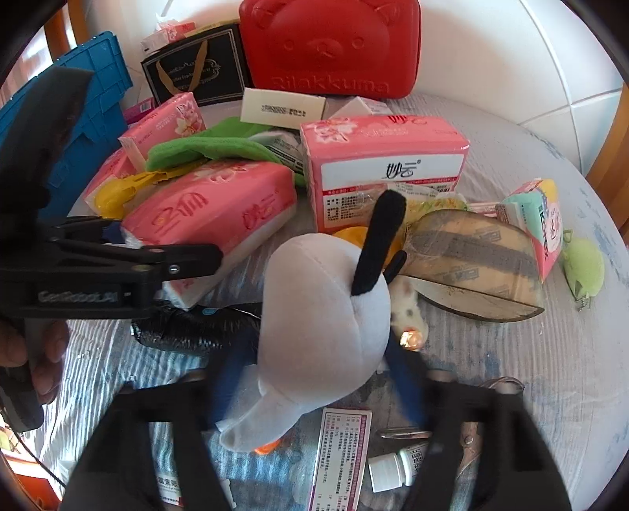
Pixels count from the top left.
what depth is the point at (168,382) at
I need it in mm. Looks like 144 millimetres.
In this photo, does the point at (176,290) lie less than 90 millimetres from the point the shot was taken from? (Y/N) N
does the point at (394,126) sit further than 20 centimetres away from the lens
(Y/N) N
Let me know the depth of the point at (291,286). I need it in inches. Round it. Close to 3 inches.
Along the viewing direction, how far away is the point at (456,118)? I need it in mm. 323 millimetres or so.
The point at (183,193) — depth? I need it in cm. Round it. Somewhere near 13 centimetres.
